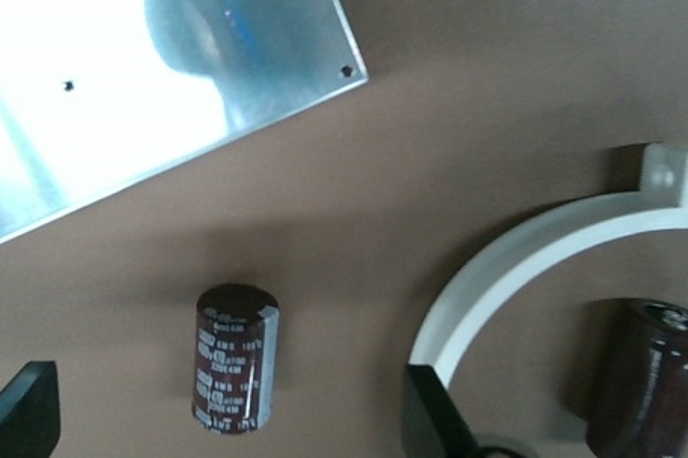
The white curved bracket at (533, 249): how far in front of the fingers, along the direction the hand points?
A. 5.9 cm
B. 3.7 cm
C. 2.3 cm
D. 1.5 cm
B

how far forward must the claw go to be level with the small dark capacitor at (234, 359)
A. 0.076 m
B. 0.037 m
B

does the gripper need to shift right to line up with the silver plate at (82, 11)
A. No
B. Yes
A

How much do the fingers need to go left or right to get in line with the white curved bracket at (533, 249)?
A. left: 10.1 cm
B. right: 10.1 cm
B

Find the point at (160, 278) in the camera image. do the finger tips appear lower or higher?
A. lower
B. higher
A

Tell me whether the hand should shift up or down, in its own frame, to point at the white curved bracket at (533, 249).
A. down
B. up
B

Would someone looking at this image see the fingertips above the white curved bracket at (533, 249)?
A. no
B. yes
A

